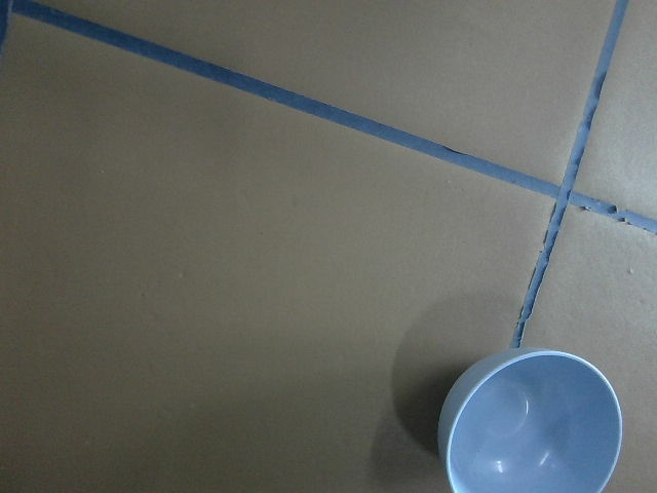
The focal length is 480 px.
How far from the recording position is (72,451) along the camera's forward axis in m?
0.324

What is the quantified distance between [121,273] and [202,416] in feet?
0.376

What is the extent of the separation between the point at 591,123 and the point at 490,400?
228mm

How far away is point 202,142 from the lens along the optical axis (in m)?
0.318

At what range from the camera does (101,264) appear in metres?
0.315

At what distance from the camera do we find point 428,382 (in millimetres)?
367

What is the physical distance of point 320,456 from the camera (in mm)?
357

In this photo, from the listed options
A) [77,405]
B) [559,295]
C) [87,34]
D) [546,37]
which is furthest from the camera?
[559,295]

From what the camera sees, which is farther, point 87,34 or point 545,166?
point 545,166

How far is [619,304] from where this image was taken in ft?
1.289

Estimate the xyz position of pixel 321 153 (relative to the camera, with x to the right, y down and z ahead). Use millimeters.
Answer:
(-5, -67, 334)

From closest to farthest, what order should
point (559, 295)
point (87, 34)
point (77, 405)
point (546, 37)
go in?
point (87, 34) → point (77, 405) → point (546, 37) → point (559, 295)

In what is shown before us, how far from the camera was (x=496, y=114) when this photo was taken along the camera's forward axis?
1.164 feet

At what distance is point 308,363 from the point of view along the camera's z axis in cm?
34.7

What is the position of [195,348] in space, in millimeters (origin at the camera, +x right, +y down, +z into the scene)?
(-93, 69, 332)

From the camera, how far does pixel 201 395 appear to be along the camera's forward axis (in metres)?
0.336

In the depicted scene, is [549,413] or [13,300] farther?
[549,413]

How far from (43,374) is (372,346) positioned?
0.738 feet

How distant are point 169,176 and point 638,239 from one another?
36.8cm

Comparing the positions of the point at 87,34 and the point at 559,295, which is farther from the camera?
the point at 559,295

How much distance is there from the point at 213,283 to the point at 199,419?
0.319 feet

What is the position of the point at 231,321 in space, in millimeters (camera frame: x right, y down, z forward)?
(-68, 51, 334)

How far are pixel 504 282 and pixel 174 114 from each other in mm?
270
